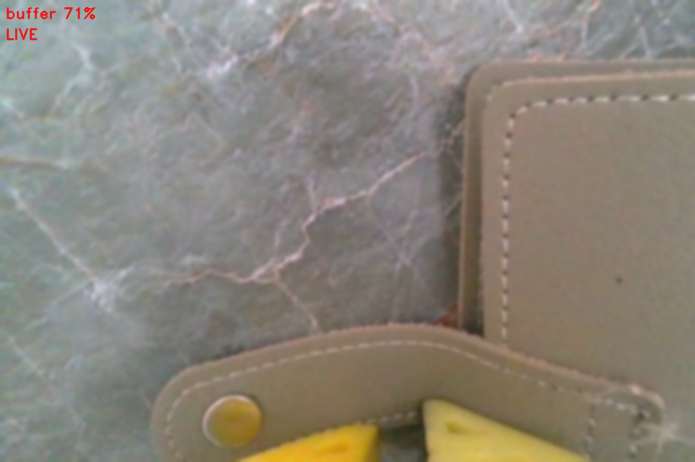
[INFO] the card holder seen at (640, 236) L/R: right
